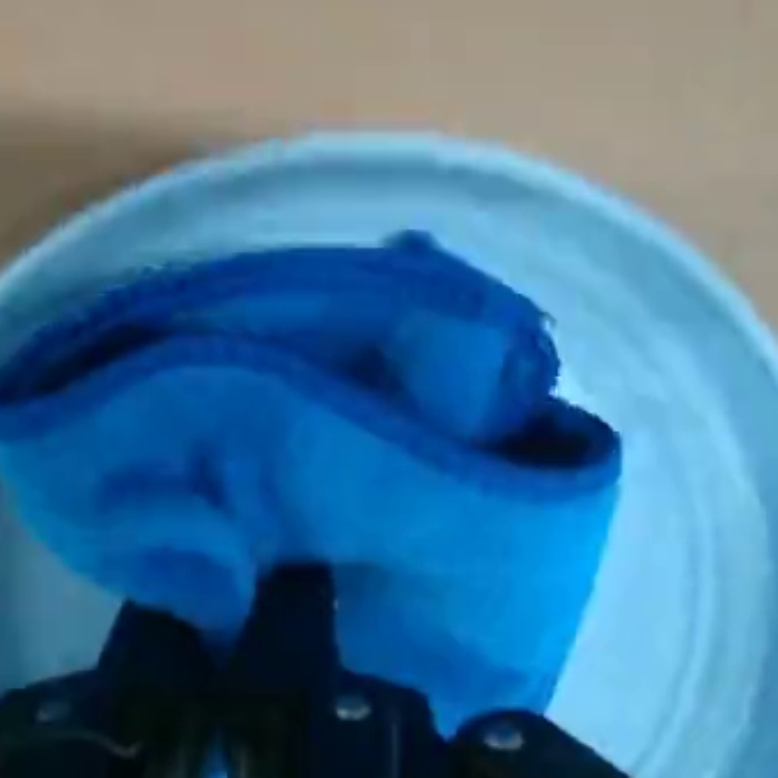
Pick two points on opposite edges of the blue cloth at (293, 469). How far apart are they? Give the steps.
True size ~ 6.9 cm
Endpoints: (232, 634), (377, 247)
Size in the image = sqrt((377 - 232)**2 + (634 - 247)**2) = 413 px
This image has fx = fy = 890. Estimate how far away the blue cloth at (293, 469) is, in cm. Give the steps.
Depth = focal length * true size / size in the image = 890 * 6.9 / 413 = 14.9 cm
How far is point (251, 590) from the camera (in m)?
0.132
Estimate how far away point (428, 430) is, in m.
0.142
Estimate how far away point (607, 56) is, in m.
0.181
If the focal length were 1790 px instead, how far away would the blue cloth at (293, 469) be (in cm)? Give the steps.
Depth = focal length * true size / size in the image = 1790 * 6.9 / 413 = 29.9 cm
